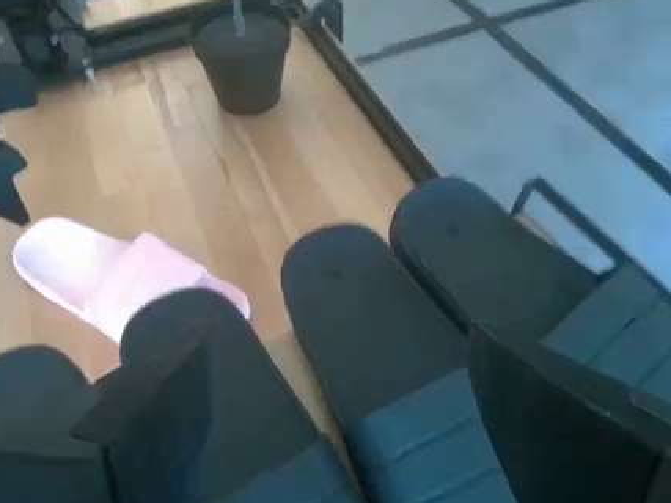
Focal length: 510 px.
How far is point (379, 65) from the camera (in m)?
2.261
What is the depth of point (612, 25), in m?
2.398
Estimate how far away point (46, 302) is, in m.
0.502
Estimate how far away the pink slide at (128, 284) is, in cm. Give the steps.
True size ≈ 11.0 cm
Edge pixels: (100, 330), (158, 239)
Apparent size = √((158 - 100)² + (330 - 239)²) = 108 px
Depth = focal length · true size / apparent size = 510 · 11.0 / 108 = 51.9 cm
